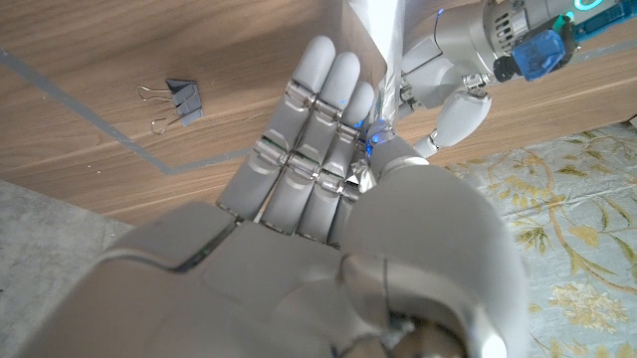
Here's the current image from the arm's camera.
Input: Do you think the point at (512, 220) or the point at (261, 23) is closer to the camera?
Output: the point at (261, 23)
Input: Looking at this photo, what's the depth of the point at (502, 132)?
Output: 515 millimeters
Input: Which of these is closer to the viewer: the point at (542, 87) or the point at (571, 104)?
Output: the point at (542, 87)
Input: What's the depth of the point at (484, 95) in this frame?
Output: 224 millimeters
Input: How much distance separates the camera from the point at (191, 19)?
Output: 226 millimeters
